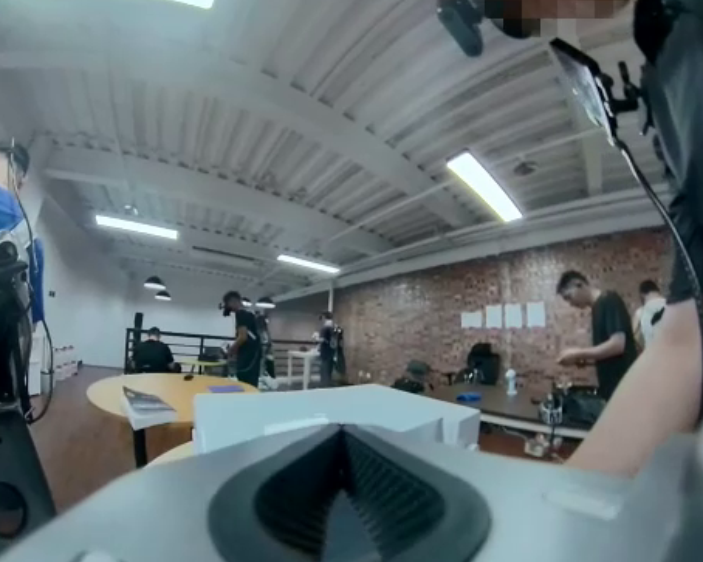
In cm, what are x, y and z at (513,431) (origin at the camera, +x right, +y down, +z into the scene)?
(195.4, 169.2, 211.8)

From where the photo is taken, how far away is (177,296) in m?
4.20

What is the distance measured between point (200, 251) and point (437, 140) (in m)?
4.35

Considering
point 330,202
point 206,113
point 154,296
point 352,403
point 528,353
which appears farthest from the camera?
point 154,296

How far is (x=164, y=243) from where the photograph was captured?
3.90 meters

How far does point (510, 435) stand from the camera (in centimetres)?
203.1

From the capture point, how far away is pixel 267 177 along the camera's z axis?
263.4 cm

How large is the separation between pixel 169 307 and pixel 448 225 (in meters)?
5.65

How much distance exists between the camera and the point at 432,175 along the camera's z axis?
254.4 cm

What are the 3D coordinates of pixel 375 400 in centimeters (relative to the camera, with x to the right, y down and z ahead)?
(5.0, 23.2, 41.8)

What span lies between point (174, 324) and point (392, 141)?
5.13 m

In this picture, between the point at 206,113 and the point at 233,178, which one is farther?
the point at 233,178

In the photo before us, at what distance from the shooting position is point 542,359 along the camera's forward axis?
7.328 ft

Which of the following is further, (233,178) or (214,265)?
(214,265)

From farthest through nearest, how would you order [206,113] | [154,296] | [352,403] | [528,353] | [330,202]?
1. [154,296]
2. [330,202]
3. [528,353]
4. [206,113]
5. [352,403]

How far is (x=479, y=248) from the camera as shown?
125.21 inches

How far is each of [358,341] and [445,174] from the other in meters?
3.41

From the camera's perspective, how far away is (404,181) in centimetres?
226.8

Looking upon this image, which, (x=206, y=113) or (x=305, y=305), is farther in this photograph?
(x=305, y=305)

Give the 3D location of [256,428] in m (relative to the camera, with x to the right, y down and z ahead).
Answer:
(-0.123, 0.191, 0.251)

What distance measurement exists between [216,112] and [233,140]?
0.36m

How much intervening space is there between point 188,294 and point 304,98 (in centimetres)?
451.0

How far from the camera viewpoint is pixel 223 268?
4.70 meters
